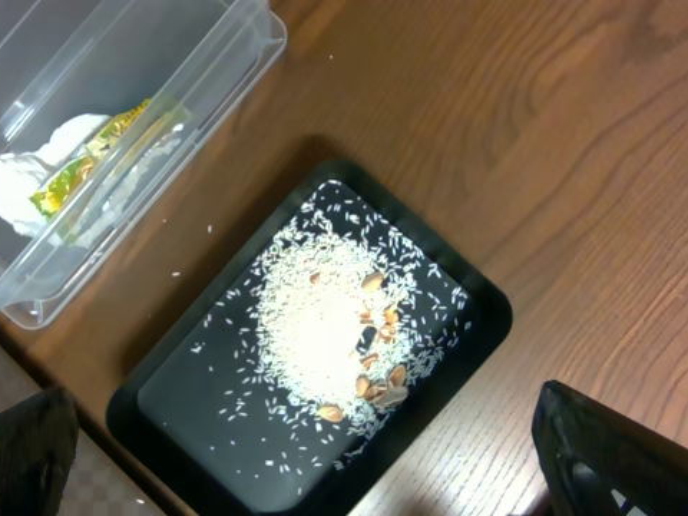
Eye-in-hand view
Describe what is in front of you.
I'm looking down at a wooden table with a dark tray on it, holding a pile of white, rice-like grains and some brown nuts or shells. At the upper left is a clear plastic container with a crumpled white item and a yellow and green wrapper inside. Parts of my black gripper show at the lower left and lower right edges.
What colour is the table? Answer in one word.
Brown
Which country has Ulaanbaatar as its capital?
Mongolia
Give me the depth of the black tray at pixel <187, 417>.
368 mm.
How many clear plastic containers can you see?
Just one
